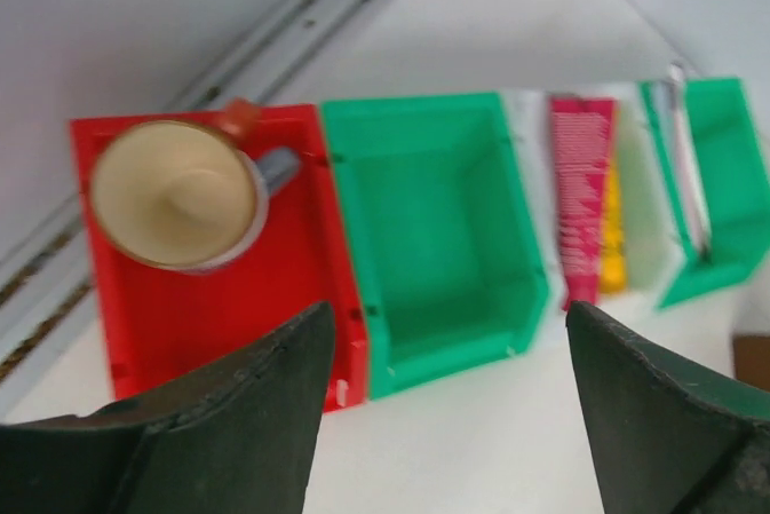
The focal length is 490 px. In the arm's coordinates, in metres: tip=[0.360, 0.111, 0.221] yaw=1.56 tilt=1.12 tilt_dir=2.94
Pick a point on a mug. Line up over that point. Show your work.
Mug: at (182, 192)
Where the gripper would land: (367, 330)
Error right in the picture ≈ -0.098 m
Error up in the picture ≈ 0.069 m
Picture right, in the arm's axes = (cos(yaw), sin(yaw)) = (cos(1.56), sin(1.56)) = (0.011, 1.000)
Picture up, in the arm's axes = (-sin(yaw), cos(yaw)) = (-1.000, 0.011)
Move = error right × picture right + error up × picture up = -0.098 × (0.011, 1.000) + 0.069 × (-1.000, 0.011) = (-0.070, -0.097) m
Goal = tip + move = (0.360, 0.111) + (-0.070, -0.097) = (0.290, 0.014) m
Length of the move = √((-0.070)² + (-0.097)²) = 0.120 m
Lined up before the move (within 0.02 m)? 0.120 ≥ 0.02, so no
